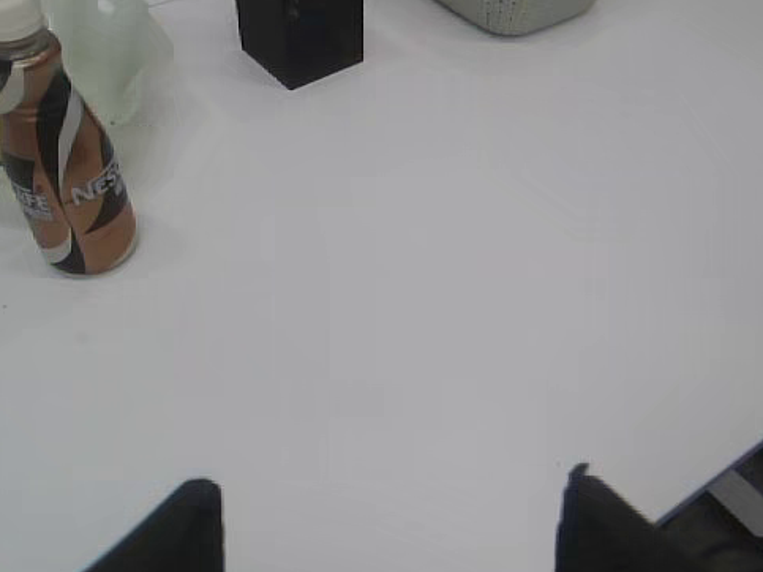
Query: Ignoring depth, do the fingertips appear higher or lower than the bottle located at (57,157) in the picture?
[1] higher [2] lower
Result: 2
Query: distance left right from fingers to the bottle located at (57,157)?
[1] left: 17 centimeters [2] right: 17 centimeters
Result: 1
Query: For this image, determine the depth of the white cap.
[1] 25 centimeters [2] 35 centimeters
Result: 2
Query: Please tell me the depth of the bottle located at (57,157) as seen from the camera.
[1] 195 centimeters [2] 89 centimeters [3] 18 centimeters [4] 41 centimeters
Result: 4
